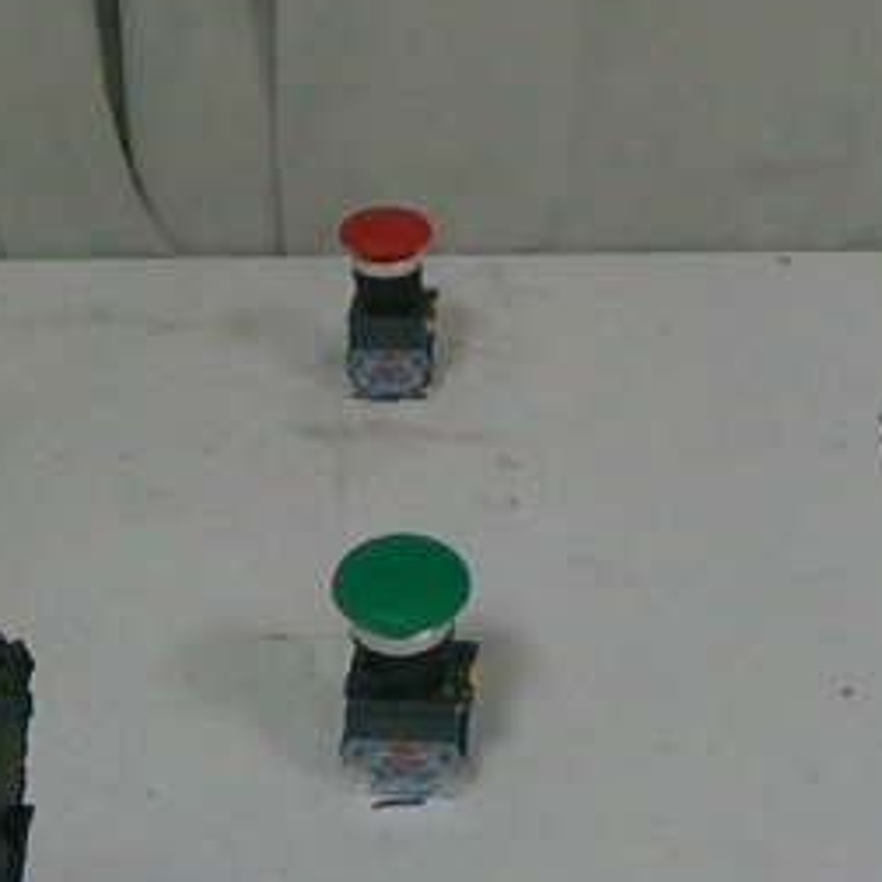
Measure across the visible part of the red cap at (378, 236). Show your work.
Physical size ≈ 3.7 cm
Opposite edges: (341, 236), (432, 236)
Apparent size = 432 − 341 = 91 px
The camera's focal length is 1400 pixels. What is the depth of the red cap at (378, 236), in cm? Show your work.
Depth = focal length × physical size ÷ apparent size = 1400 × 3.7 ÷ 91 = 56.9 cm
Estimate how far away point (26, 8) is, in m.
0.61
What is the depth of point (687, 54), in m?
0.63
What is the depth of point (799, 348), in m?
0.63
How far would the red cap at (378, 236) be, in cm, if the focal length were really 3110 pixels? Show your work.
Depth = focal length × physical size ÷ apparent size = 3110 × 3.7 ÷ 91 = 126.5 cm
